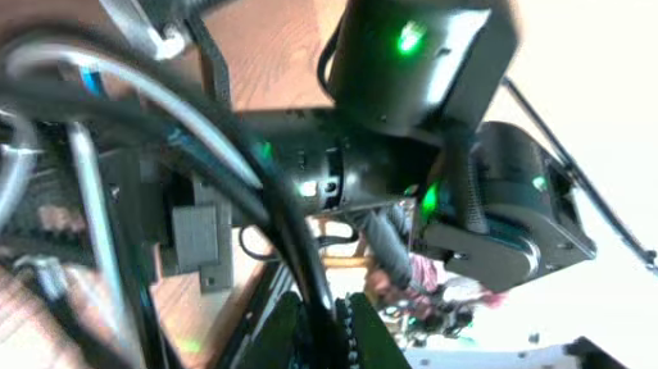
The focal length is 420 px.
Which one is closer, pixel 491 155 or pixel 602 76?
pixel 491 155

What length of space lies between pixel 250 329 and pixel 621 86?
766 mm

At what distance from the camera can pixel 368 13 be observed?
158mm

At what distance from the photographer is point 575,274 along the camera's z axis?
0.778 feet

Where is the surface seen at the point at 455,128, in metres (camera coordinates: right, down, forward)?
(0.056, -0.025, 0.184)

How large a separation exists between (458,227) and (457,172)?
0.025 meters

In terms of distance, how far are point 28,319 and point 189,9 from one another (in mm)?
230

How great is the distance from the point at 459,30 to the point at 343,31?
0.157 feet

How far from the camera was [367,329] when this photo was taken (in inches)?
2.94

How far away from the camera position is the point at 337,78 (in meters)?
0.183

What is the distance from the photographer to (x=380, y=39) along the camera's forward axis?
0.159 meters

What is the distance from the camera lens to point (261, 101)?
1.885 feet

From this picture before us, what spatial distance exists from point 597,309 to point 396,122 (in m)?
0.178

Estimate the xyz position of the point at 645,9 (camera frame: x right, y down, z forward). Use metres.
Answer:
(0.528, -0.292, 0.679)

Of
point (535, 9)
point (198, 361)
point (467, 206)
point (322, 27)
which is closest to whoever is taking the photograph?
point (467, 206)

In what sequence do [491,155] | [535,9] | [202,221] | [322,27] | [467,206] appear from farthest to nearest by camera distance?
[322,27]
[535,9]
[491,155]
[467,206]
[202,221]

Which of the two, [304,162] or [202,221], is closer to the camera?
[202,221]

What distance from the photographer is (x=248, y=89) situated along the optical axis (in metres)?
0.537

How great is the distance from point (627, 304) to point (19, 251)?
1.001 feet

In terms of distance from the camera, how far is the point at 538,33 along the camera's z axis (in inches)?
28.74

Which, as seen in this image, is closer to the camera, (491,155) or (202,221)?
(202,221)

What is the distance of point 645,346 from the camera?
0.257m

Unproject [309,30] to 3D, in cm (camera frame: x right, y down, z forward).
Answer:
(-3.6, -28.8, 76.3)
